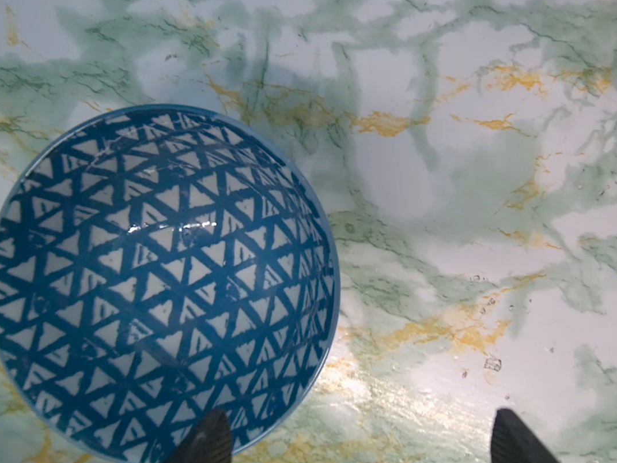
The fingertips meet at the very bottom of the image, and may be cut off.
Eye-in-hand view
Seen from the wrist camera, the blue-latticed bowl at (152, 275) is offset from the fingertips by 4 inches left.
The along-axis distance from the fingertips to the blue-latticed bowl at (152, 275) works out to 3 inches.
